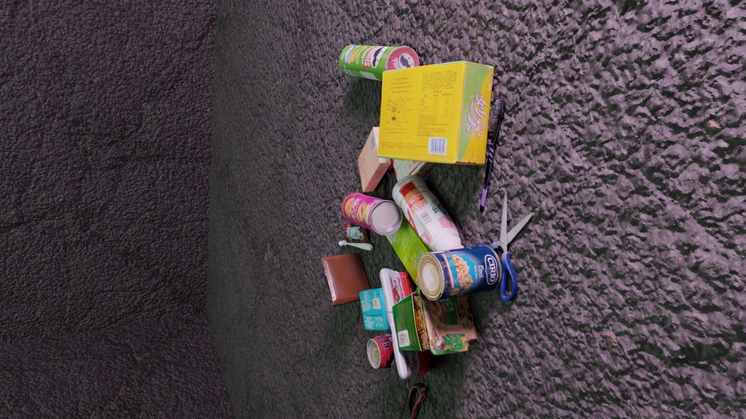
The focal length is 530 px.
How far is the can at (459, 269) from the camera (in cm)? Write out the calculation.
Edge pixels: (417, 278), (501, 266)
Actual size across the view ≈ 13.2 cm
Size in the image = √((501 - 417)² + (278 - 266)²) = 85 px
Depth = focal length × actual size / size in the image = 530 × 13.2 / 85 = 82.3 cm
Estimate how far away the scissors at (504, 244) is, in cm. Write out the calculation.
Edge pixels: (505, 192), (506, 301)
Actual size across the view ≈ 17.0 cm
Size in the image = √((506 - 505)² + (301 - 192)²) = 109 px
Depth = focal length × actual size / size in the image = 530 × 17.0 / 109 = 82.7 cm
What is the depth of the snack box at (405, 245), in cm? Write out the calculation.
Edge pixels: (403, 215), (418, 284)
Actual size across the view ≈ 14.1 cm
Size in the image = √((418 - 403)² + (284 - 215)²) = 71 px
Depth = focal length × actual size / size in the image = 530 × 14.1 / 71 = 105.3 cm
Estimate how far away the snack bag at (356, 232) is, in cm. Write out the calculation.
Edge pixels: (345, 234), (368, 234)
Actual size across the view ≈ 5.6 cm
Size in the image = 368 - 345 = 23 px
Depth = focal length × actual size / size in the image = 530 × 5.6 / 23 = 129.0 cm
